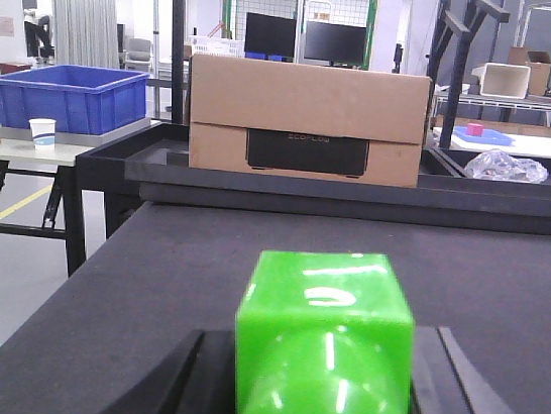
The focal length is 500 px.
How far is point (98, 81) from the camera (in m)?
1.768
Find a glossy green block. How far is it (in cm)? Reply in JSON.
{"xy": [325, 304], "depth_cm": 9.2}
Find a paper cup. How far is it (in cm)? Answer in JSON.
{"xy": [43, 132], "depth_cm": 139.5}
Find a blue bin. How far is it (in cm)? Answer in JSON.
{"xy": [71, 96], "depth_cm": 144.9}
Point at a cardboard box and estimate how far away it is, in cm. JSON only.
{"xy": [308, 121], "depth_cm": 95.7}
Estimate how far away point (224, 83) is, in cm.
93.4
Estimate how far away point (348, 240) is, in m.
0.897
